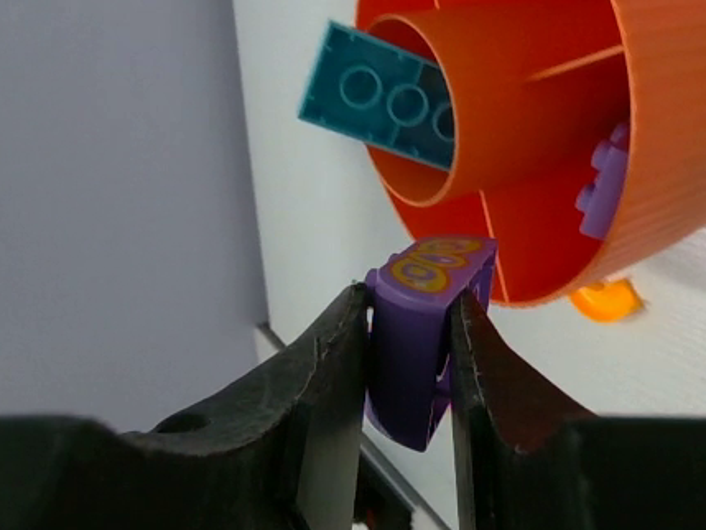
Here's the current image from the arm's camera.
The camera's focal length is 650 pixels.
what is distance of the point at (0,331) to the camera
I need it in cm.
~76.3 centimetres.
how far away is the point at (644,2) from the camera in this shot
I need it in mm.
~151 millimetres.
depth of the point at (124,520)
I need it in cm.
~4.8 centimetres.
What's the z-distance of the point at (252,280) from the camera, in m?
~0.874 metres.
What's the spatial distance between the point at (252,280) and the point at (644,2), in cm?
~75.5 centimetres.
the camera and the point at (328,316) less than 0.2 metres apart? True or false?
True.
